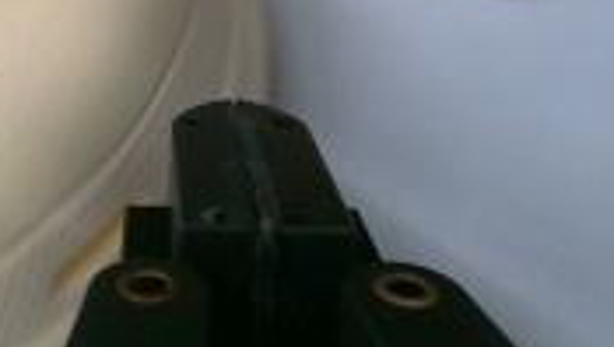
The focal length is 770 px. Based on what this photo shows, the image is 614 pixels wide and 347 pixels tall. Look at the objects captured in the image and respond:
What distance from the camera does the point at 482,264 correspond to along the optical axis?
154 millimetres

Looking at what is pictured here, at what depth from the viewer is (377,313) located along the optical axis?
70 millimetres

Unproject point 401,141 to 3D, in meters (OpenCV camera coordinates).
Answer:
(0.019, -0.007, 0.163)

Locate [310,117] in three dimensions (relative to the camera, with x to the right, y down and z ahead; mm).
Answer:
(0, -12, 165)

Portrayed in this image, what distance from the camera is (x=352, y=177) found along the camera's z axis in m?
0.16

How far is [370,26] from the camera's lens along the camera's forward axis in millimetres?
174

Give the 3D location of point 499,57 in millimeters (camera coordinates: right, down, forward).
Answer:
(40, -25, 172)

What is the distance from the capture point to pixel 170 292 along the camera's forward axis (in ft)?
0.23

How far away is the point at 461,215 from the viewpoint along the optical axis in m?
0.16

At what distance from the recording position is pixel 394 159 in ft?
0.53

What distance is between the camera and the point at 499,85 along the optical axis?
0.17 metres

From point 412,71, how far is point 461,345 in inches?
4.32

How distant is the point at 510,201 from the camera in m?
0.16

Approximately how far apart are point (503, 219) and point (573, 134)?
0.078 ft
